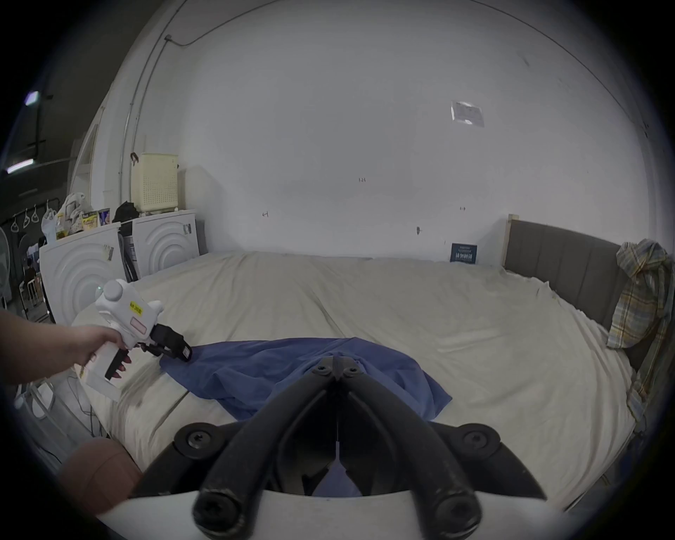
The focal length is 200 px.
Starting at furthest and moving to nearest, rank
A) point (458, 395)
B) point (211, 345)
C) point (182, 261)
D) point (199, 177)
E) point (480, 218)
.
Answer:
point (199, 177), point (182, 261), point (480, 218), point (211, 345), point (458, 395)

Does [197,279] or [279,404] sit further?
[197,279]

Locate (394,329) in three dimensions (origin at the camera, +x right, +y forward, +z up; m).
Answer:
(0.138, 0.455, -0.142)

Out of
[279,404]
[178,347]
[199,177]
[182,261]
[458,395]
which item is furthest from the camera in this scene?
[199,177]

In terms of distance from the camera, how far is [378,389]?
0.245ft

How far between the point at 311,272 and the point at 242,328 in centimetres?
44.8

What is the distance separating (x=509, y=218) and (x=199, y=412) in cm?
154.0

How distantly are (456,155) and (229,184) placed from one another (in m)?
1.535

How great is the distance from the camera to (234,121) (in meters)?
1.085

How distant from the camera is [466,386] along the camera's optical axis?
27.1cm

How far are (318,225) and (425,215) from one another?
646 mm

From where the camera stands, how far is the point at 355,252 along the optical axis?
47.64 inches

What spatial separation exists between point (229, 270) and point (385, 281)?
2.367ft

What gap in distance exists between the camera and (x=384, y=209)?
1102mm

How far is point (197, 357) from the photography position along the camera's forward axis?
32.4 centimetres

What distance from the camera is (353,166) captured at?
1063 millimetres

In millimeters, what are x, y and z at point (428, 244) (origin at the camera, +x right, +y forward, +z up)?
(539, 1105, 155)

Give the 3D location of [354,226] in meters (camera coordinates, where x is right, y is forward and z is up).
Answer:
(0.102, 1.168, 0.258)

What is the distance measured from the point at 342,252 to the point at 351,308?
705 mm

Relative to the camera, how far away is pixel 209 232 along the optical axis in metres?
1.402

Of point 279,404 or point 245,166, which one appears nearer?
point 279,404

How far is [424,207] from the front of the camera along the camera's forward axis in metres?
1.051

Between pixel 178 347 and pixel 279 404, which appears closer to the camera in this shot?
pixel 279 404
